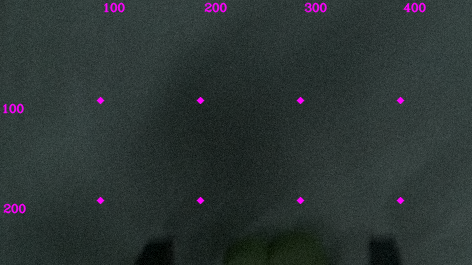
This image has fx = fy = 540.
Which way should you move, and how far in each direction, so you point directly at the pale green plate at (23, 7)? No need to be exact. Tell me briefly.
Roughly 6 cm left and 8 cm up.
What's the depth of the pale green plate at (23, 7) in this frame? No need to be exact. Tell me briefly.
Around 13 cm.
